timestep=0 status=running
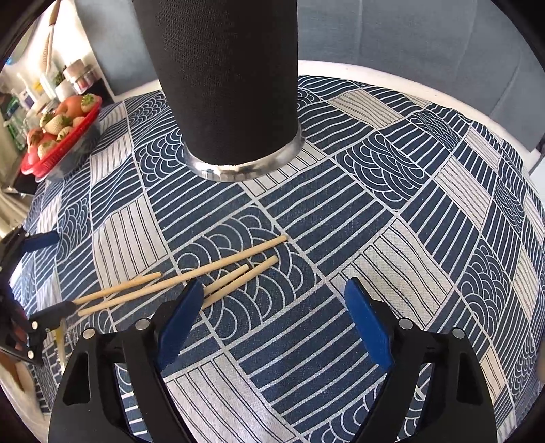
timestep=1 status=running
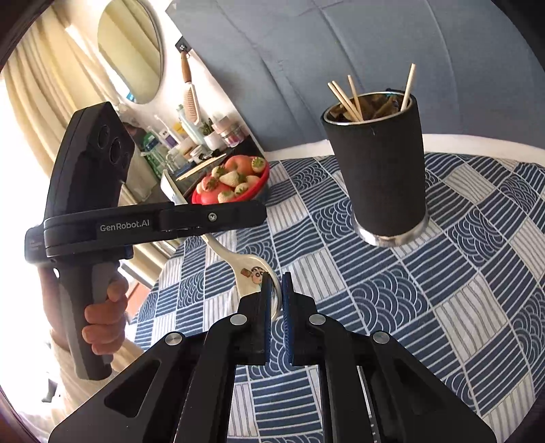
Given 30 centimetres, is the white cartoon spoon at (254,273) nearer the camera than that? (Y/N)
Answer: Y.
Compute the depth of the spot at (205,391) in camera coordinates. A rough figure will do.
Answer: Approx. 4 centimetres.
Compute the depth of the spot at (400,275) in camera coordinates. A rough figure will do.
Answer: Approx. 20 centimetres.
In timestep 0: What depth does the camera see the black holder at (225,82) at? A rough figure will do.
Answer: Approx. 10 centimetres.
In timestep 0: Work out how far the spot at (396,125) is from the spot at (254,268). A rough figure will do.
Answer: Approx. 22 centimetres.
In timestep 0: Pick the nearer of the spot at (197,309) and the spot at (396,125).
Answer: The spot at (197,309).
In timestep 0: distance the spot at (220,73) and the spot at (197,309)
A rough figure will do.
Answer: Approx. 13 centimetres.
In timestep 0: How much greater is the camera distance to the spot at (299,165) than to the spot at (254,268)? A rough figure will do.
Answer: Approx. 4 centimetres.
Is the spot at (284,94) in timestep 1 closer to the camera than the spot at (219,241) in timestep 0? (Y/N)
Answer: N.
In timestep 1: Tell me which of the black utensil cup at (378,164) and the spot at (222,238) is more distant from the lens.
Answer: The spot at (222,238).
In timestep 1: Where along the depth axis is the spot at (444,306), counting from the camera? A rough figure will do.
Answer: Approx. 15 centimetres.
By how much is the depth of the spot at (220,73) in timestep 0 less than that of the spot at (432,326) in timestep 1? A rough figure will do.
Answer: 6 centimetres.
